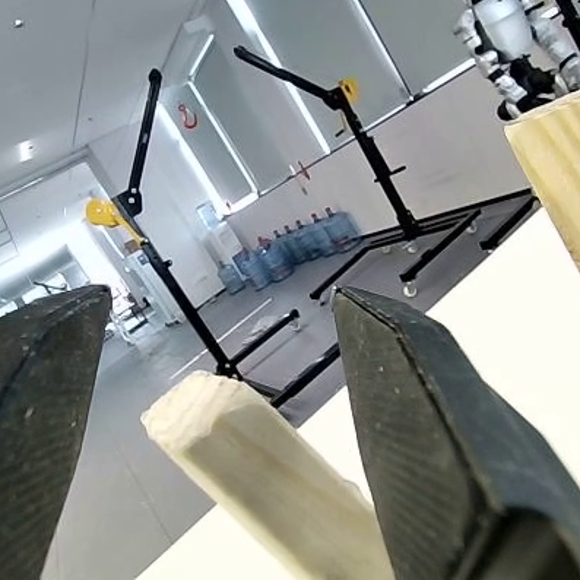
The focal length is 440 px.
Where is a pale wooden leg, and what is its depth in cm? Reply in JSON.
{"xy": [216, 427], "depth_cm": 9.3}
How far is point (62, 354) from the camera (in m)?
0.074
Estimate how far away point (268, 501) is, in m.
0.094
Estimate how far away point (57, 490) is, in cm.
7.3
